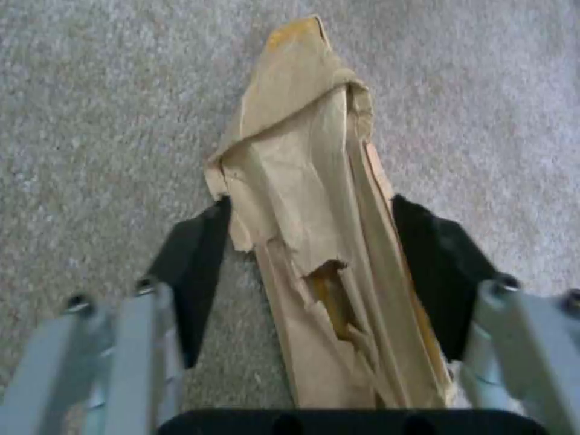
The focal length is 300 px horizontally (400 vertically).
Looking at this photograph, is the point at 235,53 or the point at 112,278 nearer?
the point at 112,278

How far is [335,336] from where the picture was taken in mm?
133

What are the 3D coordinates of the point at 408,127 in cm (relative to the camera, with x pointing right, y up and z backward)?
(8.5, 4.9, -21.1)

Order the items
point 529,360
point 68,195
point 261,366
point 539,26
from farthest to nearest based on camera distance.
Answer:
1. point 539,26
2. point 261,366
3. point 68,195
4. point 529,360

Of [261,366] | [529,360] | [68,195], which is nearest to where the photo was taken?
[529,360]

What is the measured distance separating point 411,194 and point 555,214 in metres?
0.205

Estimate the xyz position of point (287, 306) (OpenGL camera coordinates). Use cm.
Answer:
(-0.2, -3.1, -13.8)

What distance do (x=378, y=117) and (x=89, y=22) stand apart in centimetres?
16.4

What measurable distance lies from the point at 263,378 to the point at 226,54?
124mm

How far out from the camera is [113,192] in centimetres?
12.2

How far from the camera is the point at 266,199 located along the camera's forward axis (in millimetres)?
138

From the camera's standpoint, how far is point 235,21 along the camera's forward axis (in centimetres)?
16.0

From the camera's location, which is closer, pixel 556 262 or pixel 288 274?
pixel 288 274

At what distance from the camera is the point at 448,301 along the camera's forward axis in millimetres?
92

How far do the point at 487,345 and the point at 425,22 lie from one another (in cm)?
22.6

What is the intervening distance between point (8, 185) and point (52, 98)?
0.098 ft

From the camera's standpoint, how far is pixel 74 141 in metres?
0.118

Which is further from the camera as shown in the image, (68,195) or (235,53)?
(235,53)

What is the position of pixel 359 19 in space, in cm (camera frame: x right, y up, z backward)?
(4.8, 10.4, -20.5)

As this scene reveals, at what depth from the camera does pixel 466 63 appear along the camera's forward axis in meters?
0.260

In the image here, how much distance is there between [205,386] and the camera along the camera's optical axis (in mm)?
127

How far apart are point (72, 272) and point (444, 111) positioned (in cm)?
25.4

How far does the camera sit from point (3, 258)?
10.3 centimetres
